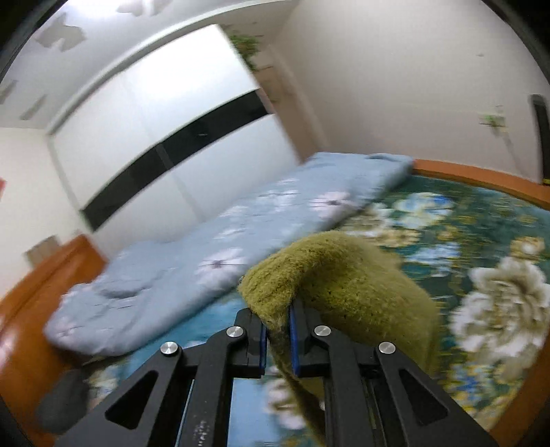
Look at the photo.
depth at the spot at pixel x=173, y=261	1.02 m
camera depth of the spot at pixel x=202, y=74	1.43 m
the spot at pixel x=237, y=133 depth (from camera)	1.72 m
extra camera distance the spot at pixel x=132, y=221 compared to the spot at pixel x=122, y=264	0.52 m
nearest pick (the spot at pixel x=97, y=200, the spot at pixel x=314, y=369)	the spot at pixel x=314, y=369
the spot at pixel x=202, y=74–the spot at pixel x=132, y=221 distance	1.53 m
